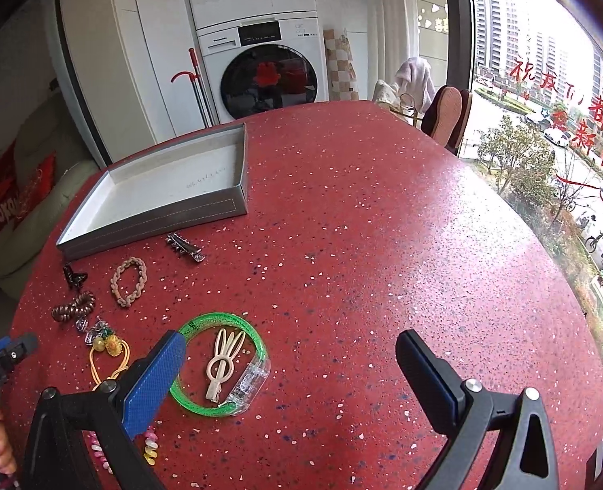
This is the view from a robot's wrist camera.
Find which of the washing machine at [264, 66] and the spot at pixel [338, 217] lies farther from the camera.
A: the washing machine at [264, 66]
B: the spot at pixel [338, 217]
A
How far is the spot at pixel [226, 322] located from the spot at pixel [437, 396]?
A: 11.0 in
B: 5.8 in
B
How far from the camera would you say the spot at pixel [147, 300] is?
A: 4.9 in
B: 3.2 in
C: 7.6 in
D: 2.0 in
C
The spot at pixel [226, 322] closer than the spot at pixel [437, 396]?
A: Yes
B: No
B
